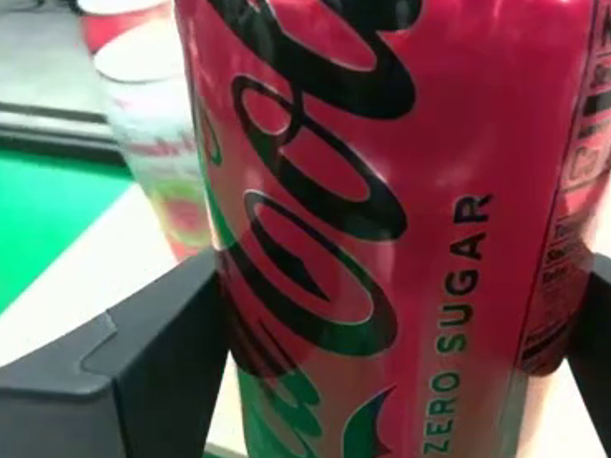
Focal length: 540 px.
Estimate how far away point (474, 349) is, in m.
0.07
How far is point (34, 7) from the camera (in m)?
3.58
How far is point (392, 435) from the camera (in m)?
0.08
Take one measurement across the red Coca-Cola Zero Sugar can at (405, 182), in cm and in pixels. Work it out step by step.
Real size ~ 5.1 cm
Endpoints: (205, 182), (608, 182)
Apparent size = 608 - 205 = 403 px
